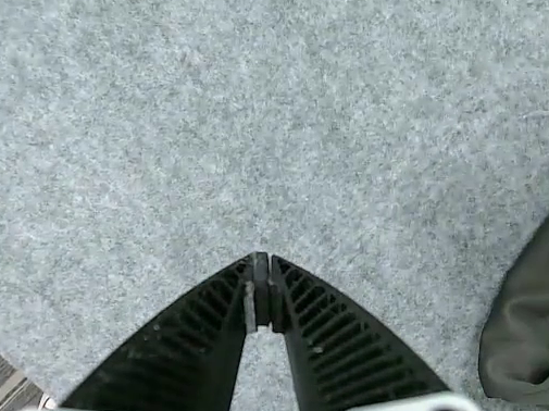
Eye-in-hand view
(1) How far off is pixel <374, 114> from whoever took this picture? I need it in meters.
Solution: About 0.264 m.
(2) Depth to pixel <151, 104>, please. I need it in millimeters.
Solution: Close to 271 mm.
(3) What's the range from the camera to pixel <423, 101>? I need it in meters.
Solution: Pixel <423, 101> sits about 0.261 m away.
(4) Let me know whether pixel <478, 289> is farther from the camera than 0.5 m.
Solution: No.
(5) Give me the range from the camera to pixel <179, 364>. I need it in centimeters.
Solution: Roughly 9.3 cm.
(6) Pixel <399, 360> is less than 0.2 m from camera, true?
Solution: Yes.
